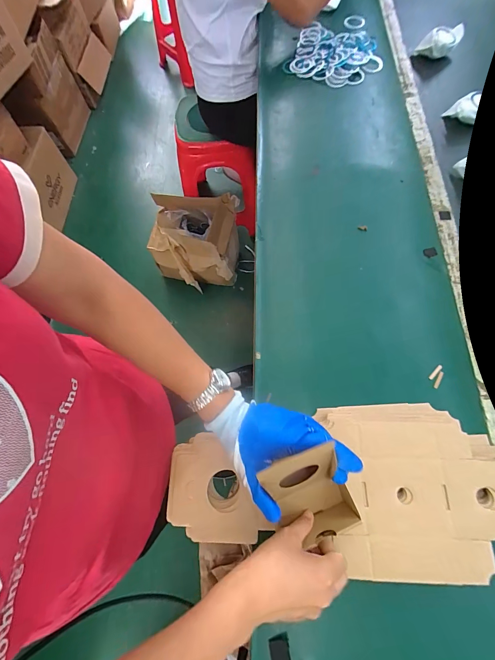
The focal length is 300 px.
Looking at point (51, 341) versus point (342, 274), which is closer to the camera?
point (51, 341)

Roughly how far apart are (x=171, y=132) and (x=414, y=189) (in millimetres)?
1601

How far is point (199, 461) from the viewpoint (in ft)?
1.42

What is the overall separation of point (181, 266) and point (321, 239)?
0.78m

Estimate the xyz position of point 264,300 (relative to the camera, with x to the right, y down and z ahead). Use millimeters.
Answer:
(30, -53, 545)

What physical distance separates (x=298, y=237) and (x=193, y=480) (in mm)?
463

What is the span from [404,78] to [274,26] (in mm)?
393

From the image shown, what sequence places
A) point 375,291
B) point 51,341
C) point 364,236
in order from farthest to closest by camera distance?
point 364,236 → point 375,291 → point 51,341

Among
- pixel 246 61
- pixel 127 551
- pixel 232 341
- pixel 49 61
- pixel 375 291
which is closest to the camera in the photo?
pixel 127 551

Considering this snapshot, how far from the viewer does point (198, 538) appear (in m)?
0.40

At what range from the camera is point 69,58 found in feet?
5.79

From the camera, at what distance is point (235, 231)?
1394mm

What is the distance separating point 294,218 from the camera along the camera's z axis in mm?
609

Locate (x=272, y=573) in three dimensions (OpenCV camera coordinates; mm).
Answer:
(25, 240, 297)

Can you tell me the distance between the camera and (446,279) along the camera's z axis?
54.4cm

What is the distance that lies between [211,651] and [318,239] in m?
0.59

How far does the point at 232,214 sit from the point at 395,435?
103.7cm

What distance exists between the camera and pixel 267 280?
55.5 centimetres

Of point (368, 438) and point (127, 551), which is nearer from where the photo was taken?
point (127, 551)

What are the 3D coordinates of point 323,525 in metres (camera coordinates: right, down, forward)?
(0.094, 0.242, 0.372)

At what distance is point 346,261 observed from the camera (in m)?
0.56

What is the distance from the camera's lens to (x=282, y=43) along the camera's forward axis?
2.834 feet

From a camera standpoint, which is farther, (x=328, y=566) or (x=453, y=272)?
(x=453, y=272)
